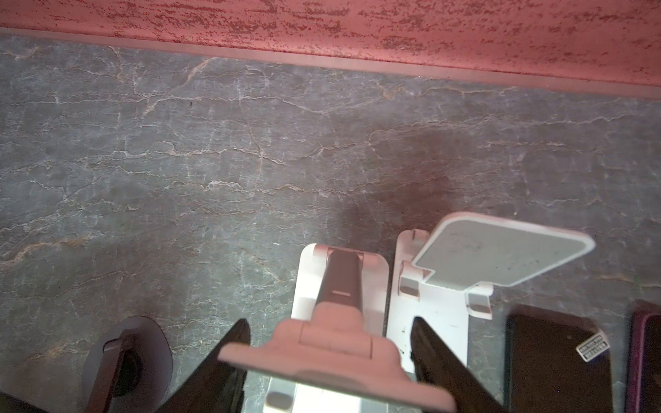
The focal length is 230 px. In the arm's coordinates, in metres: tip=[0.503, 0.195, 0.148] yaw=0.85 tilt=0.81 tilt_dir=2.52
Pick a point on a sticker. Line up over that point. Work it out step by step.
Sticker: at (595, 345)
Going straight down, the gripper lands at: (323, 333)
Gap right in the picture: about 0.206 m
Gap up in the picture: about -0.025 m
Picture right, in the arm's axes = (cos(yaw), sin(yaw)) = (cos(0.85), sin(0.85)) = (0.660, 0.751)
Picture up, in the arm's axes = (-sin(yaw), cos(yaw)) = (-0.751, 0.660)
Move = gap right * picture right + gap up * picture up = 0.206 * (0.660, 0.751) + (-0.025) * (-0.751, 0.660) = (0.155, 0.138) m
Goal = tip + move = (0.503, 0.195) + (0.155, 0.138) = (0.658, 0.333) m
Distance to move = sqrt(0.155^2 + 0.138^2) = 0.208 m
Lined up already (within 0.02 m)? 0.208 >= 0.02, so no
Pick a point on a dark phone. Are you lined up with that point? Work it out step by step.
Dark phone: at (552, 382)
Going straight down, the gripper lands at: (323, 333)
Gap right in the picture: about 0.169 m
Gap up in the picture: about -0.051 m
Picture right, in the arm's axes = (cos(yaw), sin(yaw)) = (cos(0.85), sin(0.85)) = (0.660, 0.751)
Picture up, in the arm's axes = (-sin(yaw), cos(yaw)) = (-0.751, 0.660)
Move = gap right * picture right + gap up * picture up = 0.169 * (0.660, 0.751) + (-0.051) * (-0.751, 0.660) = (0.150, 0.093) m
Goal = tip + move = (0.503, 0.195) + (0.150, 0.093) = (0.653, 0.288) m
Distance to move = sqrt(0.150^2 + 0.093^2) = 0.176 m
Lined up (within 0.02 m)? 0.176 >= 0.02, so no
